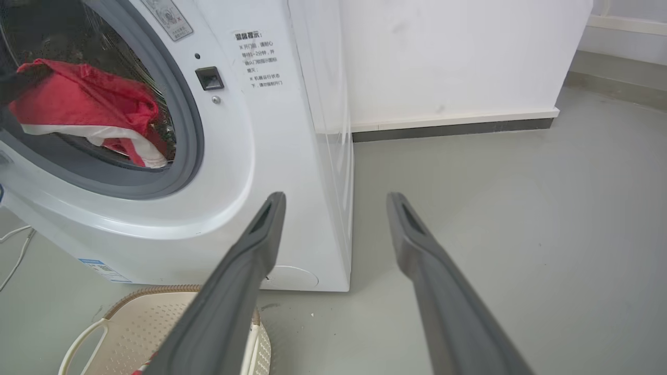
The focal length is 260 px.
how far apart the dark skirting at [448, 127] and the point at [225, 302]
0.970 m
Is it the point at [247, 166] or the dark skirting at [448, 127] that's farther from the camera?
the dark skirting at [448, 127]
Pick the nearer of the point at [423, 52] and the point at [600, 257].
the point at [600, 257]
